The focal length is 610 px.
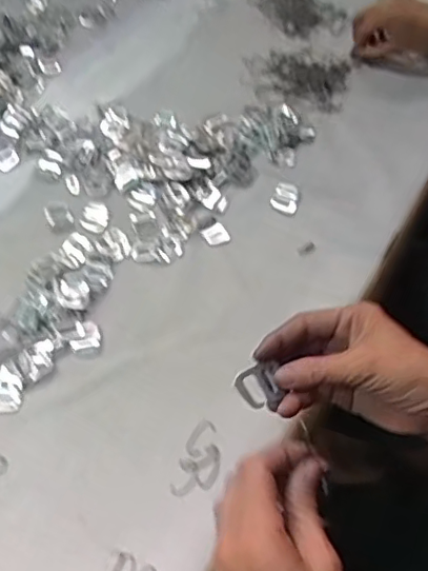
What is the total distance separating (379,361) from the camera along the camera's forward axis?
14.82 inches

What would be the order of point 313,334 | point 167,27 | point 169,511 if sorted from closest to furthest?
point 313,334 → point 169,511 → point 167,27

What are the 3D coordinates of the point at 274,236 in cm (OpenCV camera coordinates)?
(6.4, -5.2, 65.9)

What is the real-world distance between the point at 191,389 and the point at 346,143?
374 mm

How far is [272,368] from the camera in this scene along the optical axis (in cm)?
39.8

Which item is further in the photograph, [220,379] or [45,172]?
[45,172]

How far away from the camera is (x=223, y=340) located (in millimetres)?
584

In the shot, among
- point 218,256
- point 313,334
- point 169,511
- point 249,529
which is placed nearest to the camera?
point 249,529

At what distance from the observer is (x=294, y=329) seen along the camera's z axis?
399mm

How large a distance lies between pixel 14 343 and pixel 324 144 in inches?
16.74

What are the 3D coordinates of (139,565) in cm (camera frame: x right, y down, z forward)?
(-5.6, 21.1, 45.5)

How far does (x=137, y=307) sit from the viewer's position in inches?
23.35

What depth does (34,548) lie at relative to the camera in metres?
0.460

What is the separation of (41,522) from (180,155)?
16.06 inches

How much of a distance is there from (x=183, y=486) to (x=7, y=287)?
0.863 ft

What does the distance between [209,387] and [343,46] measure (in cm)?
51.8

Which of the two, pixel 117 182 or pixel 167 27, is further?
pixel 167 27

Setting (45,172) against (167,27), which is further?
(167,27)

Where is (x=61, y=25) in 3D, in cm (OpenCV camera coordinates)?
(-21.1, -35.8, 85.0)

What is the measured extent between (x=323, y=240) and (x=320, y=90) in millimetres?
242

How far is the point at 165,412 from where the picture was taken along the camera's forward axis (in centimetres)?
53.4

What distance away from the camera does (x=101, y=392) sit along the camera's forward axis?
54.1cm

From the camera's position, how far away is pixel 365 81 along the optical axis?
2.600 ft
